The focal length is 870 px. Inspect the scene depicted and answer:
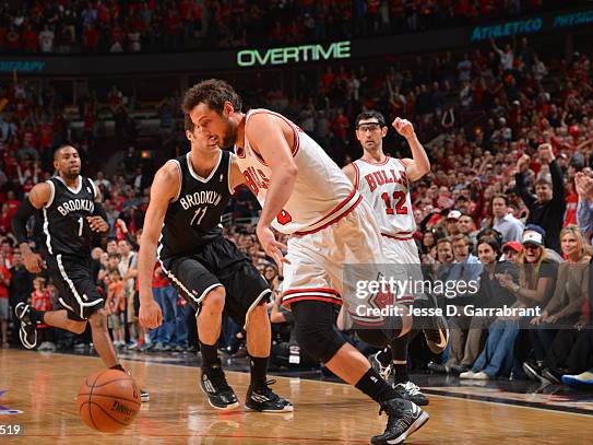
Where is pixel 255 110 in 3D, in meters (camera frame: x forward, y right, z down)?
(4.55, -0.22, -0.58)

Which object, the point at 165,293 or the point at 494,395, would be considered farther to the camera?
the point at 165,293

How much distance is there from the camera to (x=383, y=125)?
6.86m

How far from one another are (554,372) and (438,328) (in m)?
1.22

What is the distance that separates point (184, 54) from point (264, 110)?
21.3 metres

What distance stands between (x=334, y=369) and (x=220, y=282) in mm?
1955

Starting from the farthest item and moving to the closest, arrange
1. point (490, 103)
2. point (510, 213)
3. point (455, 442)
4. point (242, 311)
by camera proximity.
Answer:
1. point (490, 103)
2. point (510, 213)
3. point (242, 311)
4. point (455, 442)

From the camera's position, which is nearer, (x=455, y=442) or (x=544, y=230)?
(x=455, y=442)

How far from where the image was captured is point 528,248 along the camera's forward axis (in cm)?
807

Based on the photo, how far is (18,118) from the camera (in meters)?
24.9

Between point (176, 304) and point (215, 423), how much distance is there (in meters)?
7.67

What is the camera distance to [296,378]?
28.2 ft

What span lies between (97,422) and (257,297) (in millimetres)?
1734

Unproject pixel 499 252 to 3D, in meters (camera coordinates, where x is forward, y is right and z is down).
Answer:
(8.72, 2.02, 0.29)

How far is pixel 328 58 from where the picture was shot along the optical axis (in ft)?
77.4

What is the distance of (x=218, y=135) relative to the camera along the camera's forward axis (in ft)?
15.3

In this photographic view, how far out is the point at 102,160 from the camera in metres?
24.9

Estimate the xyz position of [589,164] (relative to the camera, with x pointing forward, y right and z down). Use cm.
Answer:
(1156, 386, -76)

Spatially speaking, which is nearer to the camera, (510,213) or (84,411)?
(84,411)

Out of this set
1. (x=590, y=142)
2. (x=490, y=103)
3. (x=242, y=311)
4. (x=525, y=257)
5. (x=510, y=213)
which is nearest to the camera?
(x=242, y=311)

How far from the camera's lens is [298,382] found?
8.24 meters

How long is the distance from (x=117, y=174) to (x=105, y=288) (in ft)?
31.9

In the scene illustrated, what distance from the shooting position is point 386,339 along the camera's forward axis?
17.1 feet
